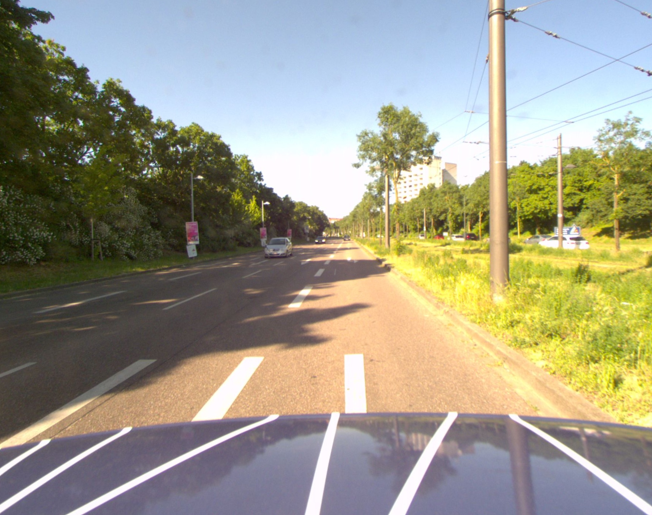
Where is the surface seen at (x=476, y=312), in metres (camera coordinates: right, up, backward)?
(2.53, -0.92, -5.80)

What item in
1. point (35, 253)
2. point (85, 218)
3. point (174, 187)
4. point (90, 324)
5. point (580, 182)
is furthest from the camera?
point (580, 182)

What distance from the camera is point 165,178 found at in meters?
29.8

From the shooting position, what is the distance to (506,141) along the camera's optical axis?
601cm

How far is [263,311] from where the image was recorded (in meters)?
8.19

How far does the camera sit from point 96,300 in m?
10.4

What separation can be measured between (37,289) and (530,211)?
50226 mm

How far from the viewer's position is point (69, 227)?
20.1 meters

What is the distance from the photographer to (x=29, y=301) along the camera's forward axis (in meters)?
10.9

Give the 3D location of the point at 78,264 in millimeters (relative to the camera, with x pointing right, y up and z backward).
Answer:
(-12771, -305, -18377)

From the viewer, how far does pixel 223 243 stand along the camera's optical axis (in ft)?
115

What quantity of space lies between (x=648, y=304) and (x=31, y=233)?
20474 millimetres

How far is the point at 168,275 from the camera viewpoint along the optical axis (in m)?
17.3

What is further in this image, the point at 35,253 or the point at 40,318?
the point at 35,253

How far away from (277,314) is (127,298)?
5734mm

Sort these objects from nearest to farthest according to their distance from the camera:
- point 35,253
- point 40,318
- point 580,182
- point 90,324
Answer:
point 90,324 < point 40,318 < point 35,253 < point 580,182

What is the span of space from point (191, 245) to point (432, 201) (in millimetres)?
42849

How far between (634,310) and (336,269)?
40.8 feet

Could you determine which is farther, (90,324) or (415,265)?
(415,265)

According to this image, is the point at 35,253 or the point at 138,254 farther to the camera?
the point at 138,254

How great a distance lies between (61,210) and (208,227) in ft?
52.9

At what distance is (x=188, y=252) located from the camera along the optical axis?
82.1 feet

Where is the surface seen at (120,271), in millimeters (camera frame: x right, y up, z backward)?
(-9726, -607, -16818)
